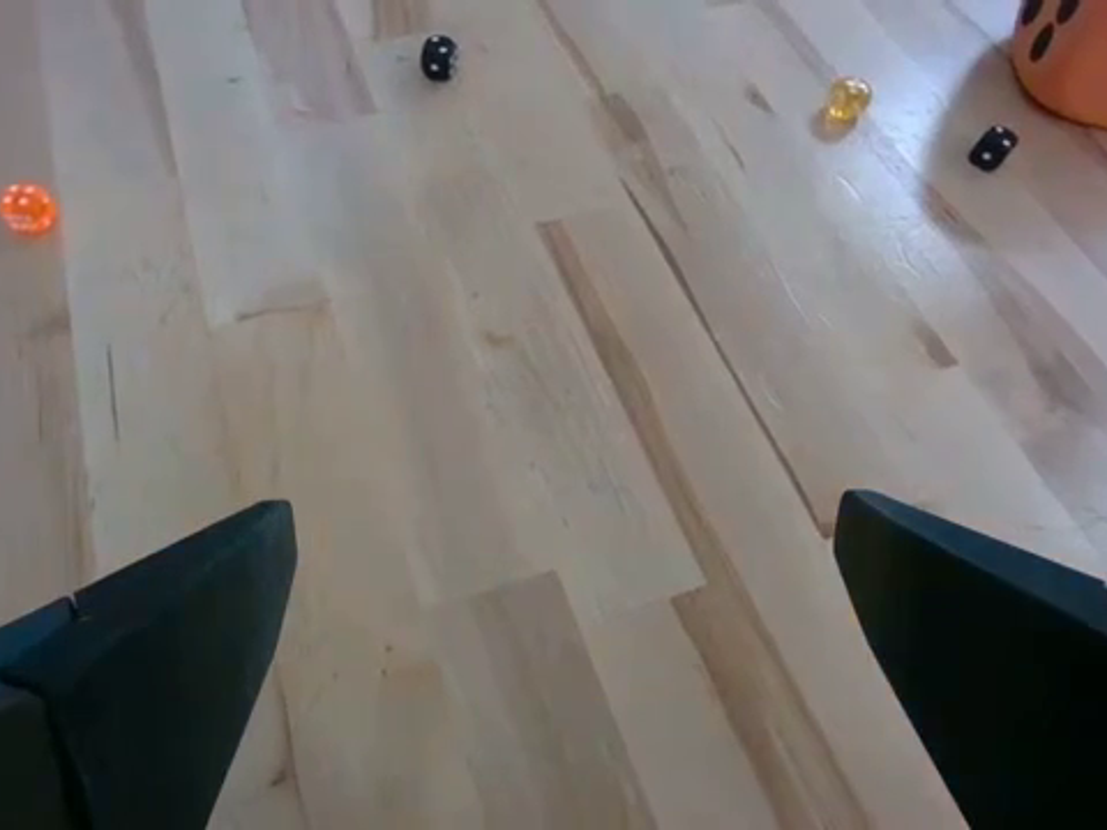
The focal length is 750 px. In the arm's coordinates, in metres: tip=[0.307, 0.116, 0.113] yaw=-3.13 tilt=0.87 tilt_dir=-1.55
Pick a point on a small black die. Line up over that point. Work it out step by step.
Small black die: pixel (995, 146)
Where the gripper would land: (549, 684)
Offset right in the picture ≈ 0.201 m
Offset up in the picture ≈ 0.226 m
Picture right, in the arm's axes = (cos(yaw), sin(yaw)) = (cos(-3.13), sin(-3.13)) = (-1.000, -0.012)
Picture up, in the arm's axes = (-sin(yaw), cos(yaw)) = (0.012, -1.000)
Move = offset right × picture right + offset up × picture up = 0.201 × (-1.000, -0.012) + 0.226 × (0.012, -1.000) = (-0.198, -0.228) m
New position = tip + move = (0.307, 0.116) + (-0.198, -0.228) = (0.109, -0.112) m
Length of the move = √((-0.198)² + (-0.228)²) = 0.302 m
Already lined up (within 0.02 m)? 0.302 ≥ 0.02, so no
